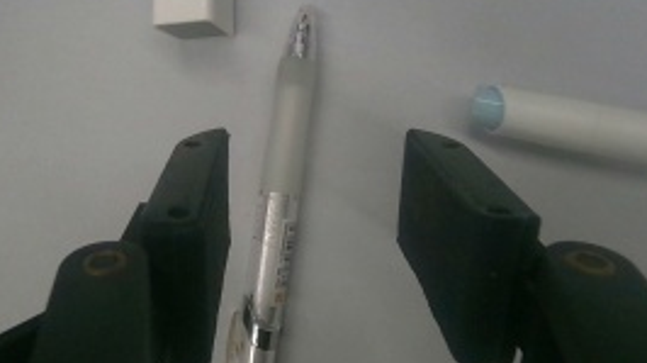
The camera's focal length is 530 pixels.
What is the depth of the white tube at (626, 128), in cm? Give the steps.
Real span ≈ 1.2 cm
Edge pixels: (621, 159), (630, 111)
Apparent span = √((630 - 621)² + (159 - 111)²) = 49 px
Distance from the camera = focal length × real span / apparent span = 530 × 1.2 / 49 = 13.0 cm
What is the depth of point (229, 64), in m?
0.167
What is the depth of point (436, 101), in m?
0.147
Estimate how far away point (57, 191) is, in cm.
18.1
